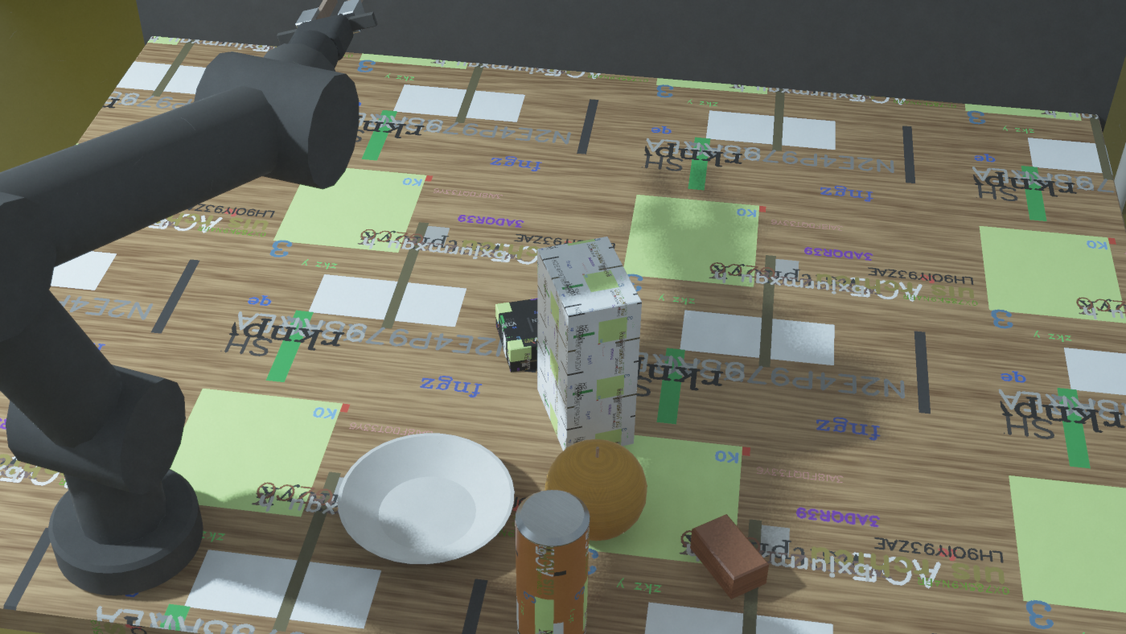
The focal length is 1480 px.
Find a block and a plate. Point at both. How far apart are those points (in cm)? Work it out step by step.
Block: pixel (729, 556), depth ≈ 116.0 cm
Plate: pixel (425, 498), depth ≈ 123.3 cm
Offset in the image plane ≈ 24.8 cm
Depth offset = 123.3 − 116.0 = 7.3 cm
Straight-line distance = √(offset in the image plane² + depth offset²) = √(24.8² + 7.3²) = 25.9 cm
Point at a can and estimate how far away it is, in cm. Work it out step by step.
Position in the image: (552, 563)
Opposite edges: (516, 561), (588, 561)
Apparent size = 588 − 516 = 72 px
Physical size ≈ 5.1 cm
Depth = focal length × physical size / apparent size = 1480 × 5.1 / 72 = 104.8 cm
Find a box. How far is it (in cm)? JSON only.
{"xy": [587, 342], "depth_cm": 119.4}
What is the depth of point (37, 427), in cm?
107.0
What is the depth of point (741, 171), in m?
1.60
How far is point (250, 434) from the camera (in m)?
1.29
